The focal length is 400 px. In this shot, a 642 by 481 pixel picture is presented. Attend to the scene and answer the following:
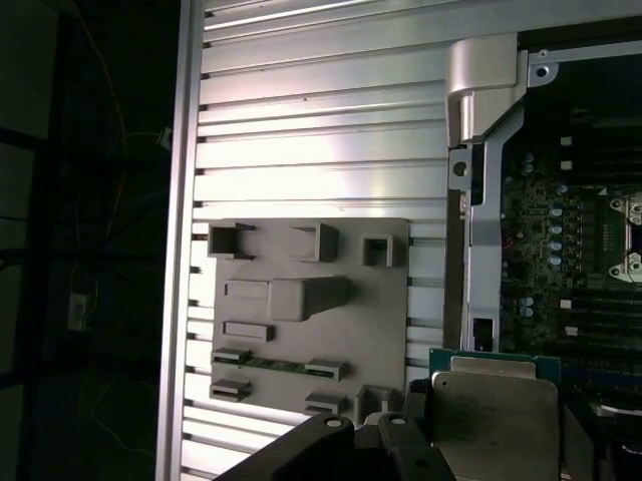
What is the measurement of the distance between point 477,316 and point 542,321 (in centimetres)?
14.3

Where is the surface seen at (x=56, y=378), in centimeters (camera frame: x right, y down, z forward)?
(-104.4, 51.8, 156.4)

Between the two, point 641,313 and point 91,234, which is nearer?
point 641,313

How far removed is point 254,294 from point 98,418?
1491 millimetres

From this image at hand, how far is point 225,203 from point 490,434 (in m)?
0.348

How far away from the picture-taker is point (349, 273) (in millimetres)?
372

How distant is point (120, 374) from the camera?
148.2 cm

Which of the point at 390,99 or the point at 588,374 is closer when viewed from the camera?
the point at 588,374

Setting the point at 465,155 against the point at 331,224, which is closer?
the point at 465,155

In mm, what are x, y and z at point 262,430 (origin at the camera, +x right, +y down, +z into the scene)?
(-57, 184, 398)

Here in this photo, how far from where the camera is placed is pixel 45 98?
1.506 m

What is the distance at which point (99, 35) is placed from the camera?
5.089ft

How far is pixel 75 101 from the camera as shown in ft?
5.139

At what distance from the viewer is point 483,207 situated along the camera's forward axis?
0.214 metres

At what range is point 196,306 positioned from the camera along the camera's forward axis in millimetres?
437

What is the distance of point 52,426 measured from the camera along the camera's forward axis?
1563 millimetres

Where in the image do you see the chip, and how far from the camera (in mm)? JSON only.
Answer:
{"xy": [497, 406], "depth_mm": 150}

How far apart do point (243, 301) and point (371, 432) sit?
294mm
